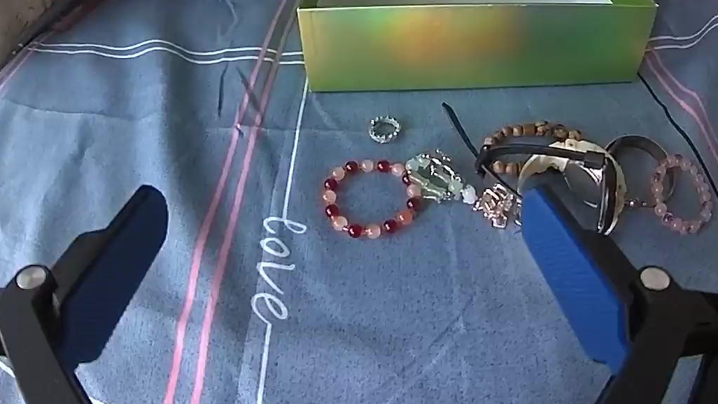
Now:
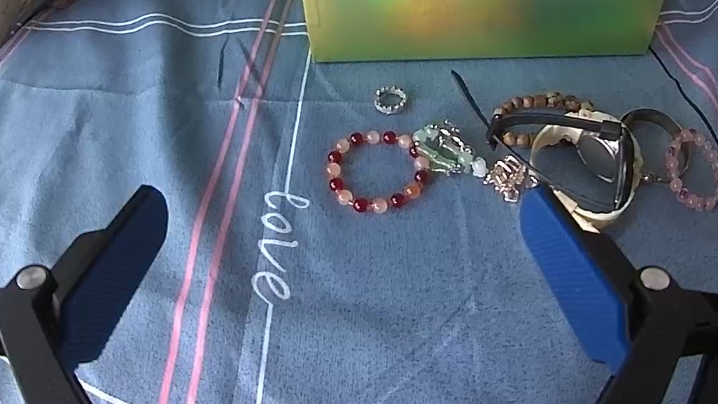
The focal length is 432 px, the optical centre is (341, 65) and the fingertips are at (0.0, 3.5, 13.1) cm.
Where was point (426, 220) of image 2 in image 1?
[417, 245]
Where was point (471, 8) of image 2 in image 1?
[462, 41]
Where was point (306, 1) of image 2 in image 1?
[304, 33]
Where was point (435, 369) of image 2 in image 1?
[425, 385]
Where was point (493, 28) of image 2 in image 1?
[484, 58]
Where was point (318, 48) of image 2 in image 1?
[315, 78]
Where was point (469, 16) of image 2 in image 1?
[460, 48]
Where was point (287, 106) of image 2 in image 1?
[285, 134]
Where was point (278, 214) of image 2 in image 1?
[276, 238]
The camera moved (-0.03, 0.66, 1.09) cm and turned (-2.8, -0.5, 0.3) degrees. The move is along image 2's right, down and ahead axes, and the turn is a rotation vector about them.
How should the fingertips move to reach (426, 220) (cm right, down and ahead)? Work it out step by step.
Same point in image 1: (417, 245)
Lens distortion: too large to triangulate
Depth ≈ 21.0 cm
Right of the camera ≈ 4.4 cm
Down from the camera ≈ 8.1 cm
From the fingertips = (right, down, depth) - fingertips = (4.4, 8.1, 21.0) - (0.0, 3.5, 13.1) = (4.4, 4.6, 7.9) cm
Between the fingers? no
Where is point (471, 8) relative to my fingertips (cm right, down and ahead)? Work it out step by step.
Same point in image 1: (462, 41)
Lens distortion: too large to triangulate
Depth ≈ 28.1 cm
Right of the camera ≈ 8.8 cm
Down from the camera ≈ -3.8 cm
From the fingertips = (right, down, depth) - fingertips = (8.8, -3.8, 28.1) - (0.0, 3.5, 13.1) = (8.8, -7.3, 15.0) cm
Between the fingers? no
